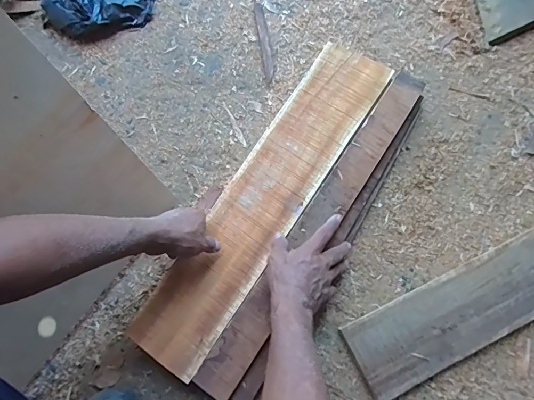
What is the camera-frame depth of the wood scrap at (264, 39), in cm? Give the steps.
Edges: (257, 2), (271, 83)
Physical span across the line of sight ≈ 17.6 cm
Span in pixels = sqrt((271 - 257)^2 + (83 - 2)^2) = 82 px
Focal length ≈ 400 px
Distance = focal length * physical span / span in pixels = 400 * 17.6 / 82 = 85.9 cm
